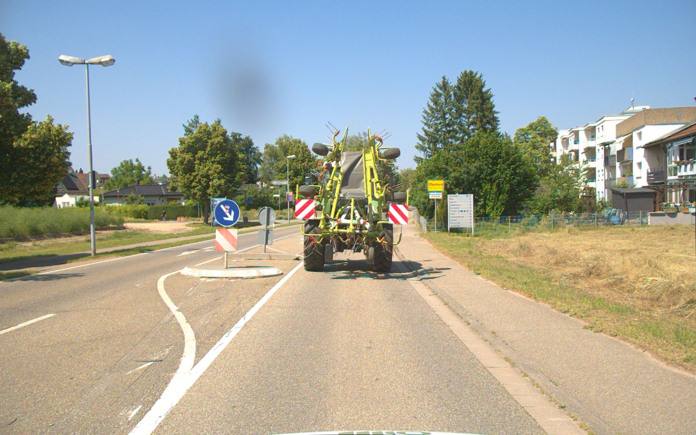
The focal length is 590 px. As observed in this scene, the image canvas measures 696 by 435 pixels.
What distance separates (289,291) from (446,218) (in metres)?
25.5

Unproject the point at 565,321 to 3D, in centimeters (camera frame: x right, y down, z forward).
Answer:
(288, 140, 796)

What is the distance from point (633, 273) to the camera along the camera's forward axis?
14.4 metres

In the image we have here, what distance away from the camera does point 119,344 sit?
6823 millimetres

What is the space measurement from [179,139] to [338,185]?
155ft

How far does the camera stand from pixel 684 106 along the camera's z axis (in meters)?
51.6

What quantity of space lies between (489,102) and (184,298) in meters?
73.2

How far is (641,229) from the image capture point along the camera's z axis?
32561 millimetres

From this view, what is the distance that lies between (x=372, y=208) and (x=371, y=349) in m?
8.09

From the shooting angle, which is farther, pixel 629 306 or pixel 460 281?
pixel 460 281

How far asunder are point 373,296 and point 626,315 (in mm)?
4290

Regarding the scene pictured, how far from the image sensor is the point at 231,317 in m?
8.63

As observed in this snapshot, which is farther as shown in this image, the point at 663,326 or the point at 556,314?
the point at 556,314

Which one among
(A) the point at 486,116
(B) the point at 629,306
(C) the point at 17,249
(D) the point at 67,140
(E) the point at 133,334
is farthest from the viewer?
(A) the point at 486,116

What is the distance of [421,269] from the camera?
16.0 metres

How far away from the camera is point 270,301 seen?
33.1 feet

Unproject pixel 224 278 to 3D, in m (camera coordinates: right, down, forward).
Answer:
(-2.92, 1.39, 13.26)

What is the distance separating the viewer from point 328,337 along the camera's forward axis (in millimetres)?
7315

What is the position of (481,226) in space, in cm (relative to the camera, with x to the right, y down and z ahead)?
(820, 75, 3739)

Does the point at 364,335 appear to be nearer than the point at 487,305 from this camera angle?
Yes

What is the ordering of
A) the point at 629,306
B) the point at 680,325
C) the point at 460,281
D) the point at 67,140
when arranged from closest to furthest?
the point at 680,325 → the point at 629,306 → the point at 460,281 → the point at 67,140

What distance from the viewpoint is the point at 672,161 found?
43982 mm

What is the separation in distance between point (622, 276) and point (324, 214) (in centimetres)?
654
